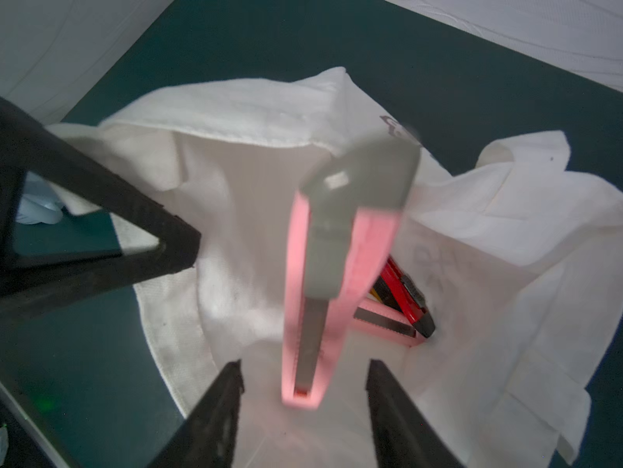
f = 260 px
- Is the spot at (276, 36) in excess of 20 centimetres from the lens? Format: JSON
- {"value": true}
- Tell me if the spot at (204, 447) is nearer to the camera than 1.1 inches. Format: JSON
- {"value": false}
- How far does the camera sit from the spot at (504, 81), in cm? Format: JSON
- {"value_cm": 39.5}
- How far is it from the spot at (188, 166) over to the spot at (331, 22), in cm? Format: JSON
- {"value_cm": 45.5}
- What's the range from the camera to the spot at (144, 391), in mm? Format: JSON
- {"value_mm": 290}
